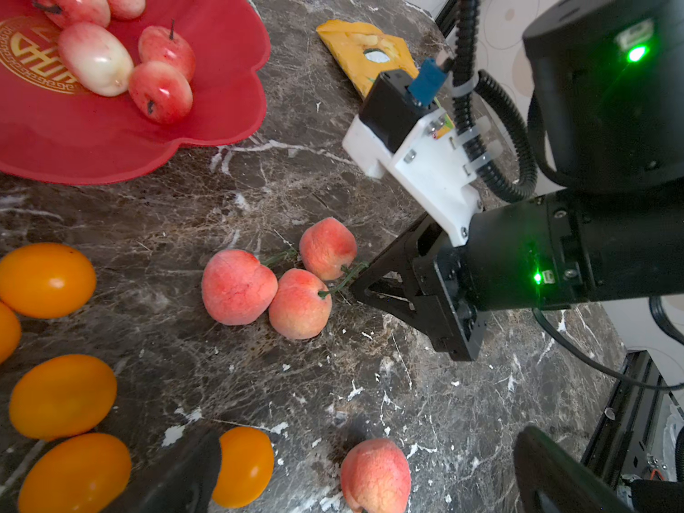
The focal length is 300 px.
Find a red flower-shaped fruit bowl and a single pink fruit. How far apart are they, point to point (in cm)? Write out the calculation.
Red flower-shaped fruit bowl: at (30, 127), depth ≈ 17.6 cm
Single pink fruit: at (375, 480), depth ≈ 16.8 cm
Gap in the image plane ≈ 27.3 cm
Depth gap = 17.6 − 16.8 = 0.8 cm
Straight-line distance = √(gap in the image plane² + depth gap²) = √(27.3² + 0.8²) = 27.3 cm
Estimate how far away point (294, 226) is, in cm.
24.9
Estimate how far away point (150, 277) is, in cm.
18.1
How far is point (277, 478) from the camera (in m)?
0.177
